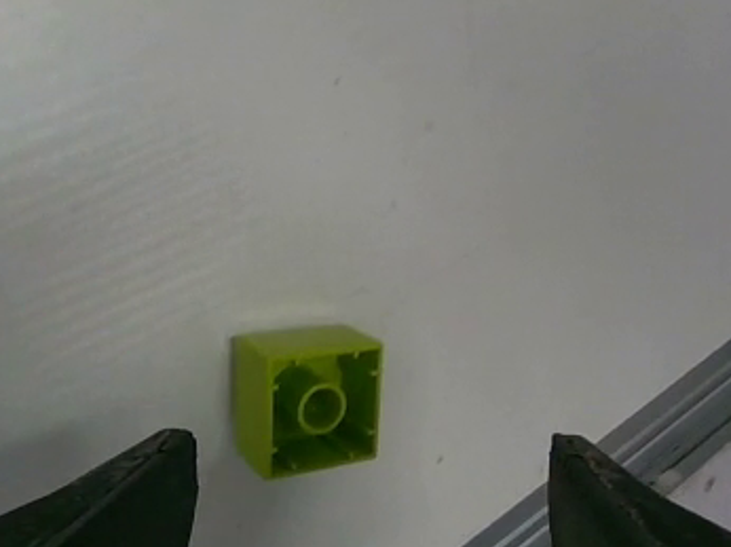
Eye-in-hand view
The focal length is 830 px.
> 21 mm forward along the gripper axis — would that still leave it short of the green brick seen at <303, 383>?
Yes
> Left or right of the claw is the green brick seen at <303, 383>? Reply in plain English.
To line up with the green brick seen at <303, 383>, the gripper must shift left.
